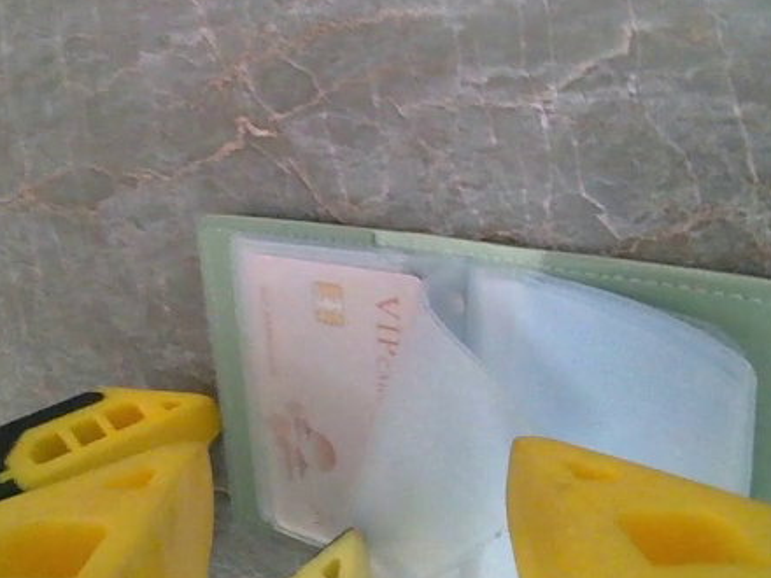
In this picture, how far from the camera is the pale pink credit card near x=325, y=323?
Answer: 18.4cm
How much left-right adjustment before the fingers are lined up with the pale pink credit card near x=325, y=323?
Answer: Left by 0.8cm
